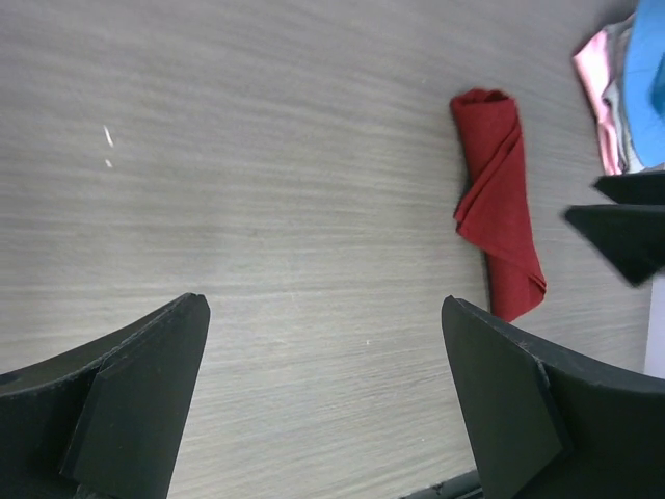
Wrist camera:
Taking depth into account, pixel (110,432) and pixel (449,455) are 47.1 centimetres apart.
The camera is separated from pixel (156,462) by 10.4 centimetres.
For pixel (643,146) versus pixel (110,432), the deeper object is pixel (643,146).
Relative to the camera, pixel (449,455) is deeper than pixel (184,415) by 34.4 centimetres.
The actual distance between pixel (643,146) and pixel (156,462) is close to 71.4 centimetres.
